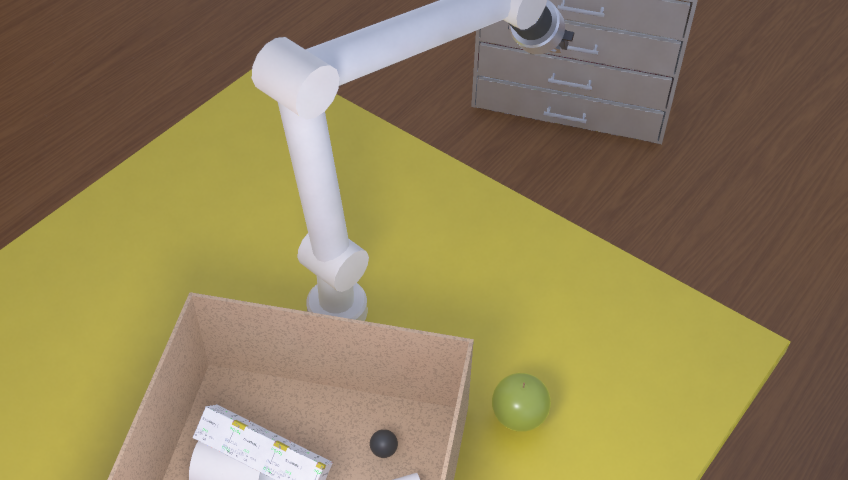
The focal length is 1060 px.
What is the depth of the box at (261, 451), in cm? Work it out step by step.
Physical span: about 5.0 cm
Endpoints: (253, 467), (271, 432)
Apparent span = sqrt((271 - 253)^2 + (467 - 432)^2) = 39 px
Distance = focal length * physical span / apparent span = 1060 * 5.0 / 39 = 135.9 cm
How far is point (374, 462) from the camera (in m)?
1.49
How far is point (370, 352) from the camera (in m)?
1.49
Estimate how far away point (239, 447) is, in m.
1.35
